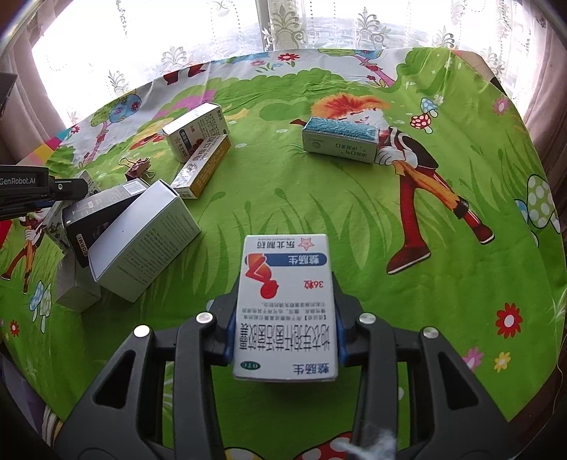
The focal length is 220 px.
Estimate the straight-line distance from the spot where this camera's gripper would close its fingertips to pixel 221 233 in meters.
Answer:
0.06

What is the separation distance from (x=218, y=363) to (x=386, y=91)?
0.38 metres

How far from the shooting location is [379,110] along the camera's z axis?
0.25 meters

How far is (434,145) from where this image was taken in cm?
20.0

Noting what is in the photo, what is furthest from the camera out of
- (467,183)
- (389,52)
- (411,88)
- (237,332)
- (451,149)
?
(389,52)

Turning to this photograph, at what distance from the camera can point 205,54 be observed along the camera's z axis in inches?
14.76

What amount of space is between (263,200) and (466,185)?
7.86 inches

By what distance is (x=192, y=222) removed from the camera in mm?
148

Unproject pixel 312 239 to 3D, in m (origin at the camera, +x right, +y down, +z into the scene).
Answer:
(0.012, 0.009, 0.099)

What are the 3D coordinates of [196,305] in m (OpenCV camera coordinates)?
(-0.058, 0.056, 0.125)

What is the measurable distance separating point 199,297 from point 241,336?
2.60 inches

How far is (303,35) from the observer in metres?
0.34

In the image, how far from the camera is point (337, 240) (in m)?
0.14

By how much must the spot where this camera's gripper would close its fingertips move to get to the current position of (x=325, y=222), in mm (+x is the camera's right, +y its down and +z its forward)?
(27, -34, 25)

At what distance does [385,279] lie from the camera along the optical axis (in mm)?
121

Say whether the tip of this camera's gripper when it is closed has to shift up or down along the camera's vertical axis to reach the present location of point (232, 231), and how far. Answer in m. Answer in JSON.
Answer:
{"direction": "up", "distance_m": 0.028}

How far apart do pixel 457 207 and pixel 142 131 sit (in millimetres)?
480

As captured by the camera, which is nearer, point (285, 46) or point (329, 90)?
point (329, 90)

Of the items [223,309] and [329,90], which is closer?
[223,309]

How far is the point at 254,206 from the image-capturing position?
6.71 inches

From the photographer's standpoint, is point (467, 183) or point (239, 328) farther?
point (467, 183)

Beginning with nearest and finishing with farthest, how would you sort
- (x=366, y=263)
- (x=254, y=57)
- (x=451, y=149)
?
(x=366, y=263) < (x=451, y=149) < (x=254, y=57)

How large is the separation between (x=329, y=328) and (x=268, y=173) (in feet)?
0.49

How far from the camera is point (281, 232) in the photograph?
0.504 feet

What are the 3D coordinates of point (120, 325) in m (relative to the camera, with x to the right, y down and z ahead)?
(-0.128, 0.081, 0.116)

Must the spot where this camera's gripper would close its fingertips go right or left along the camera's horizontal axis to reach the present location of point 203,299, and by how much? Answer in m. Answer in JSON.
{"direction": "left", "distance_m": 0.055}

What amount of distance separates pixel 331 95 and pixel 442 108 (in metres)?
0.16
